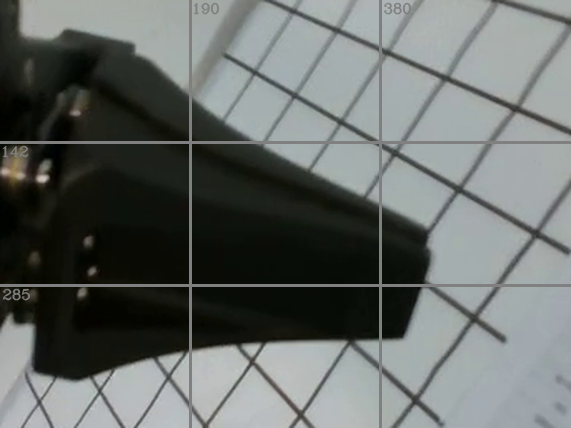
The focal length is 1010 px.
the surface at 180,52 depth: 57.5 cm
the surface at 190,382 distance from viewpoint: 47.3 cm
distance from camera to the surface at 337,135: 46.1 cm
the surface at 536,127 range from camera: 38.4 cm
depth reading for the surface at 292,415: 41.9 cm
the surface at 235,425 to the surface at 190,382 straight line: 4.2 cm
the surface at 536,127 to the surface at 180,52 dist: 25.0 cm
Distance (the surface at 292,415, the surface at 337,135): 12.8 cm
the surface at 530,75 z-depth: 39.4 cm
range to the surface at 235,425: 44.1 cm
